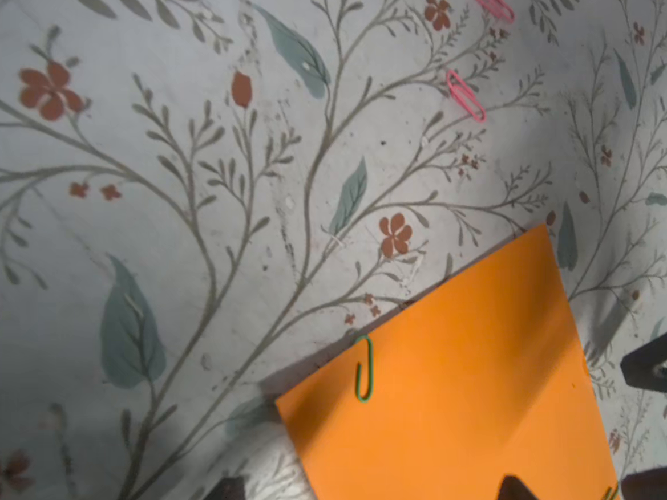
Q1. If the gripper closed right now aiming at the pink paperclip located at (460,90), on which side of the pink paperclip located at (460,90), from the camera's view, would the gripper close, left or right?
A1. left

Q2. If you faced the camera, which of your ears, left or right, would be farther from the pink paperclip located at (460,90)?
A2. right

